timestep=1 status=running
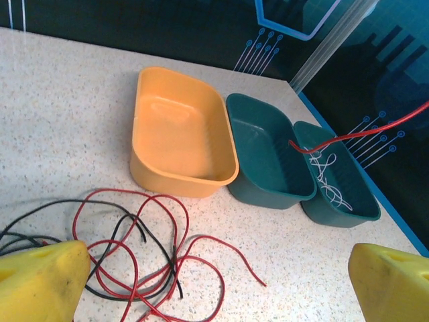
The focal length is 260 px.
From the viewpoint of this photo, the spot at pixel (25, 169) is 12.6 inches away.
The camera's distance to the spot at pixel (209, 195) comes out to 16.0 inches.
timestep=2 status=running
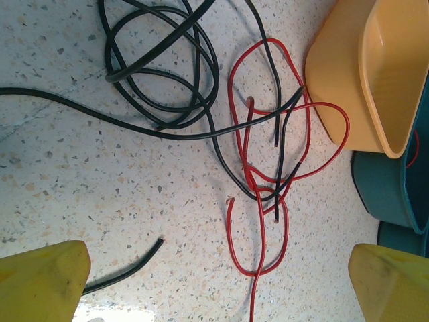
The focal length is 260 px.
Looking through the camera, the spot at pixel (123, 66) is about 5.9 inches away.
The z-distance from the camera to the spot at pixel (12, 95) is 4.8 inches.
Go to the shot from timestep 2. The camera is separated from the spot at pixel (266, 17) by 9.3 inches.
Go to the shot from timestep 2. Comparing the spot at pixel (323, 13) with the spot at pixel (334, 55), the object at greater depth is the spot at pixel (323, 13).
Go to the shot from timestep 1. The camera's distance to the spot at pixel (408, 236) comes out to 25.6 inches.
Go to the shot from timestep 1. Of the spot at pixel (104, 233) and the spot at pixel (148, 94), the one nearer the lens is the spot at pixel (104, 233).
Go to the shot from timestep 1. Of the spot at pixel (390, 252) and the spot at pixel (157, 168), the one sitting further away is the spot at pixel (157, 168).
